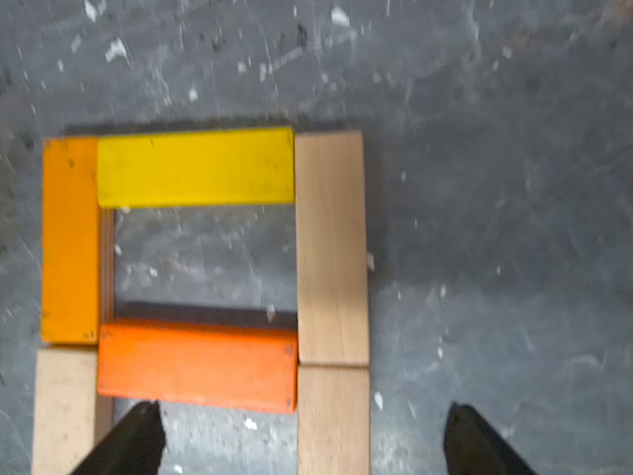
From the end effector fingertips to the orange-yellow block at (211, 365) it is 3.6 in.
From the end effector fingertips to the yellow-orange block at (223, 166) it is 4.3 in.
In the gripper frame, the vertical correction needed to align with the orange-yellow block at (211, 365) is 2.1 in down.
